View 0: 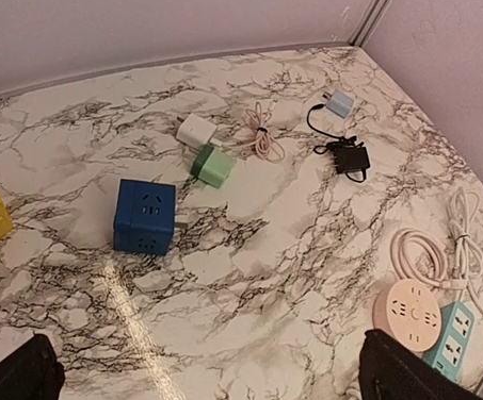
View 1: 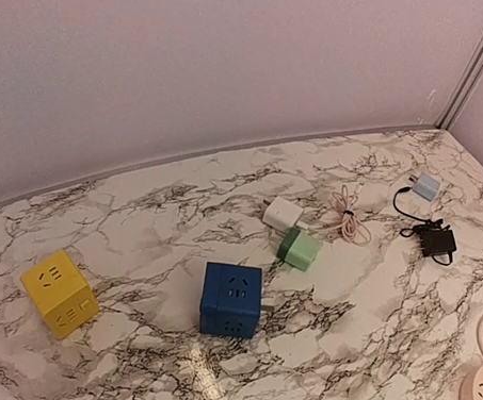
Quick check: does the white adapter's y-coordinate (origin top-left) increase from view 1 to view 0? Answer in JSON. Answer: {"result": "no"}
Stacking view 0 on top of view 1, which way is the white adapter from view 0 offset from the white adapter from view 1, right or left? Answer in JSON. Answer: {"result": "left"}
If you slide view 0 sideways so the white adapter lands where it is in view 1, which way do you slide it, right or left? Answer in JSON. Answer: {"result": "right"}
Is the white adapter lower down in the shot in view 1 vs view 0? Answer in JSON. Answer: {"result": "yes"}
